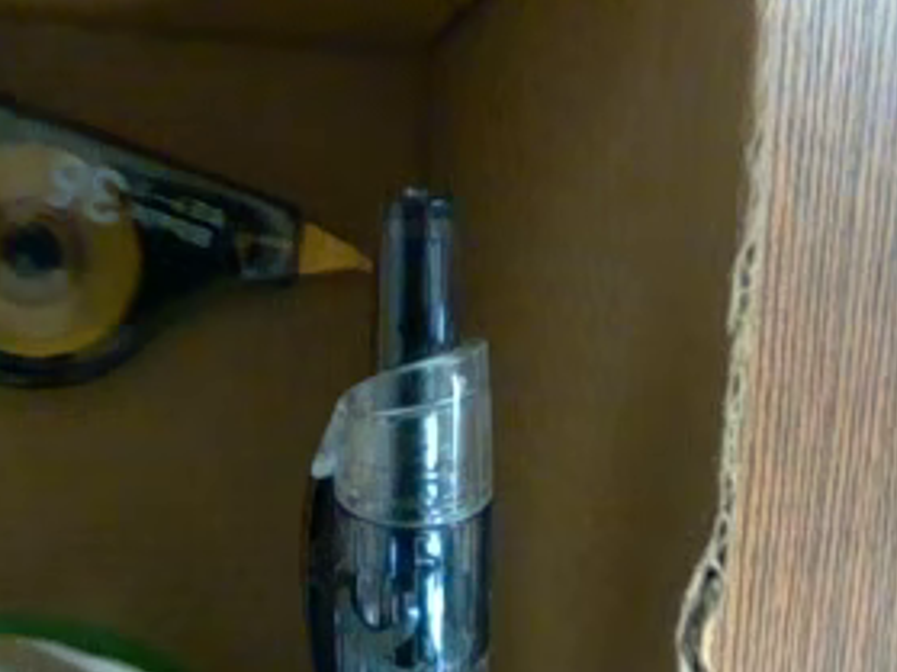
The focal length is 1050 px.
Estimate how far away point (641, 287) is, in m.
0.093
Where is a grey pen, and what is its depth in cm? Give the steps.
Location: (403, 464)
Opposite edges: (310, 628), (487, 628)
Size in pixels = 487 - 310 = 177 px
Actual size: about 1.4 cm
Depth = focal length * actual size / size in pixels = 1050 * 1.4 / 177 = 8.3 cm
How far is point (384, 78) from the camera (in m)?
0.162
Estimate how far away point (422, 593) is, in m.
0.080
